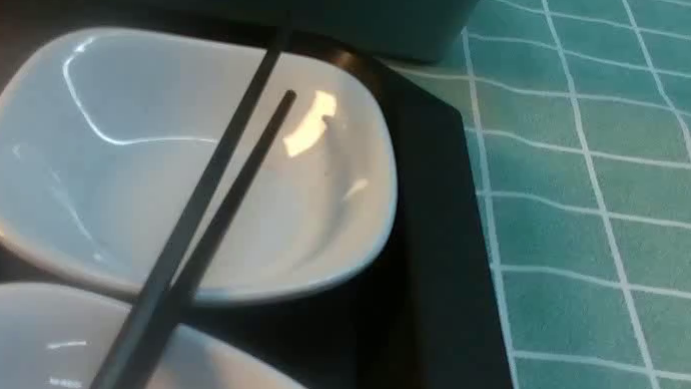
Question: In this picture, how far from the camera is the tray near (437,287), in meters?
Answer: about 0.26 meters

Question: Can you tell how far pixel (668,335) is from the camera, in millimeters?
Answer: about 309 millimeters

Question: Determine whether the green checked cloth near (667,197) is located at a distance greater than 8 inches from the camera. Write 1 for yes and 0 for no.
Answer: 1

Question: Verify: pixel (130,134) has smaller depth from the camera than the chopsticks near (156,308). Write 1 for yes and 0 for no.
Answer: 0

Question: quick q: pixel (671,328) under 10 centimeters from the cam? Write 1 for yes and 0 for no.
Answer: 0

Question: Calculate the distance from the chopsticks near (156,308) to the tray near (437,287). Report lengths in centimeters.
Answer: about 8 centimeters

